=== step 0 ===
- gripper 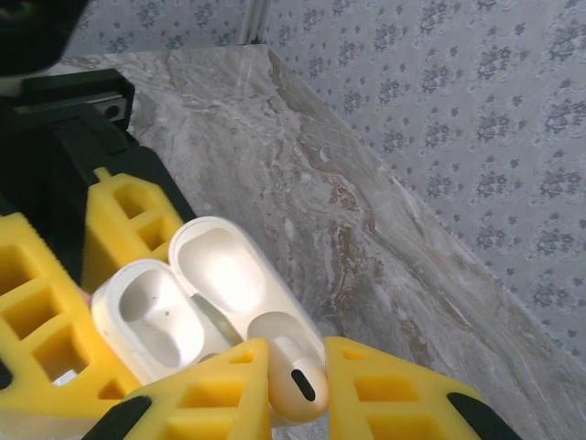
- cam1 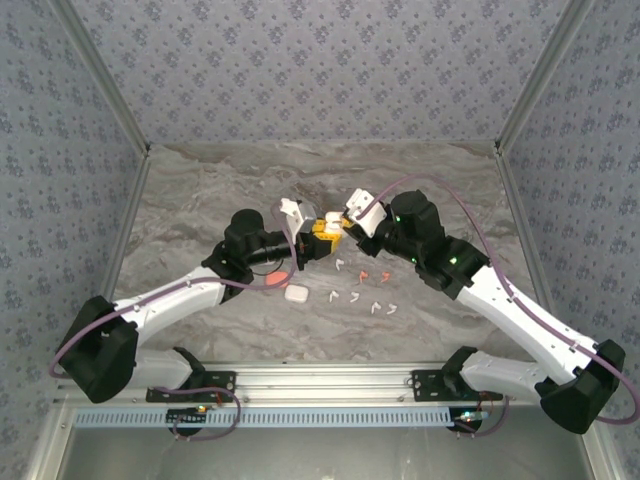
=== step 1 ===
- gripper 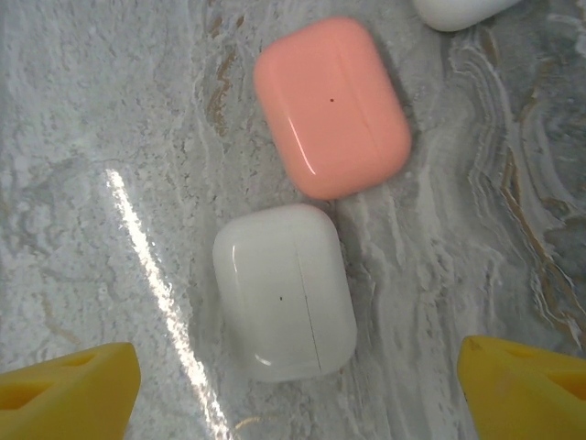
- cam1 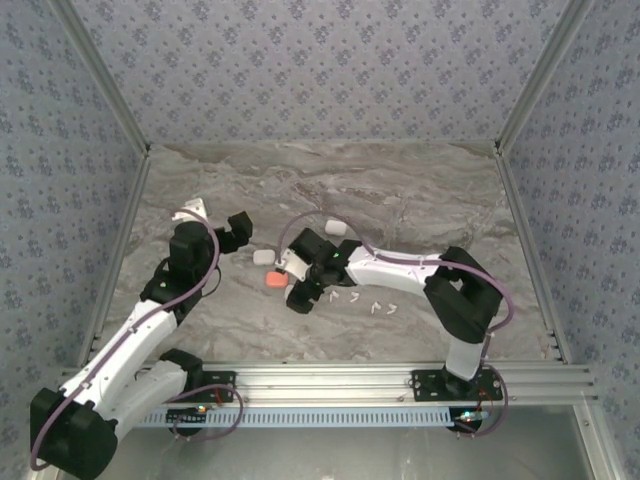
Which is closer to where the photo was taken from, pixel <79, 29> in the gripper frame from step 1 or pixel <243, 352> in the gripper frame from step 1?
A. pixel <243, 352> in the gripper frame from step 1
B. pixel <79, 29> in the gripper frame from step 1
A.
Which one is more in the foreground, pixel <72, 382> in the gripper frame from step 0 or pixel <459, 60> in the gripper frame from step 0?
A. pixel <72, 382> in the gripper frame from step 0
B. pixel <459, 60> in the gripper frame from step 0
A.
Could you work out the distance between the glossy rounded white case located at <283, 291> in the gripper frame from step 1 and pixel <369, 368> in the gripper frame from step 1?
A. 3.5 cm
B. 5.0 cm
B.
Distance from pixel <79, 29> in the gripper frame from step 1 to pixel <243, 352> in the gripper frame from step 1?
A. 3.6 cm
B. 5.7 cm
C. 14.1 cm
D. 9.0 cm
C.
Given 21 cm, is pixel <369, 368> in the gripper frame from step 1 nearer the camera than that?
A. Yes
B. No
A.
